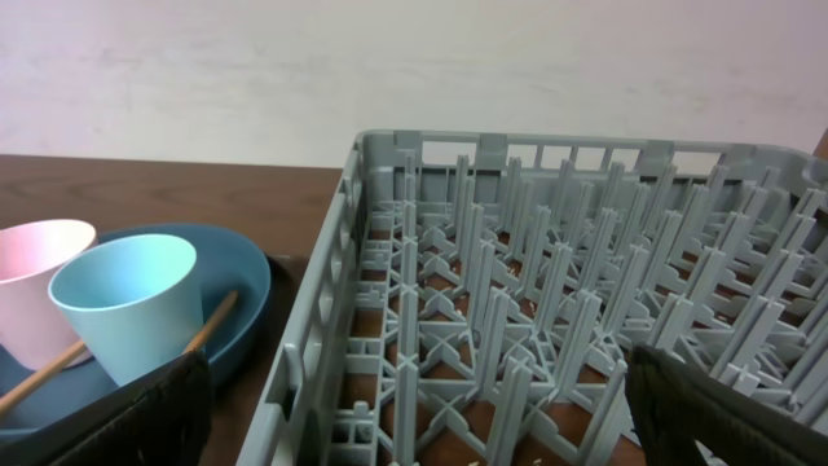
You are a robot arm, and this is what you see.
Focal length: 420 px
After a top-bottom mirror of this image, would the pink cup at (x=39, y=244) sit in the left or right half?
left

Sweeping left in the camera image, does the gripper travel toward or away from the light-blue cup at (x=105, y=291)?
toward

